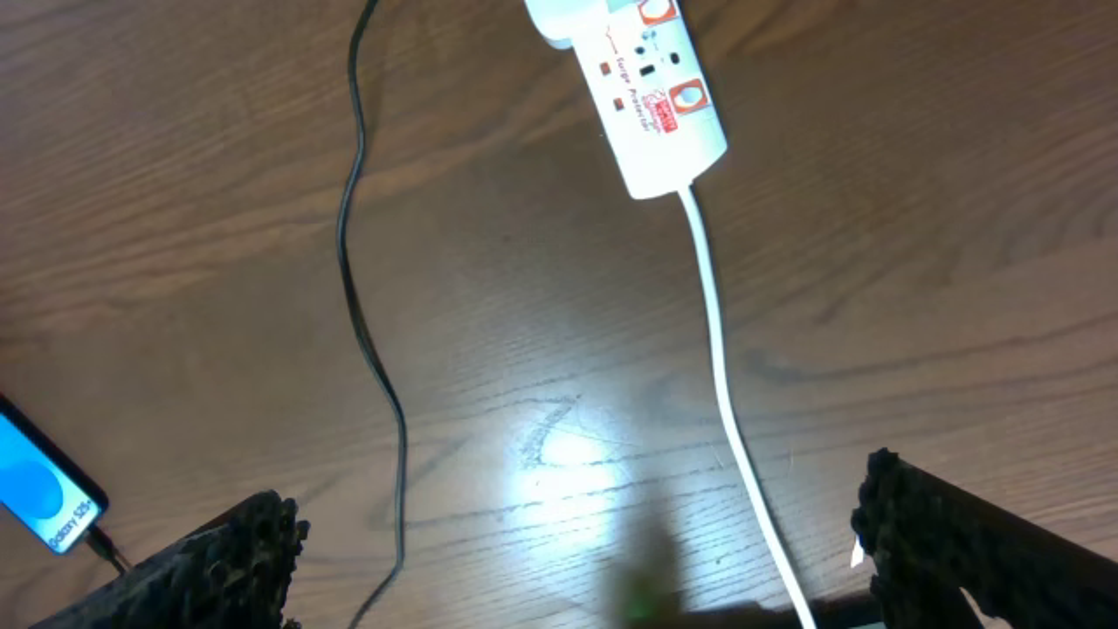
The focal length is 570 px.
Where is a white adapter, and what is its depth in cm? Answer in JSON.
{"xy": [626, 34], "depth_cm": 32.8}
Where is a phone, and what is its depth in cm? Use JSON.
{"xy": [53, 497], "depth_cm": 47.7}
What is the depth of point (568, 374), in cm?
40.1
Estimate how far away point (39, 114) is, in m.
0.420
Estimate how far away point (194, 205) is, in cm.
41.7
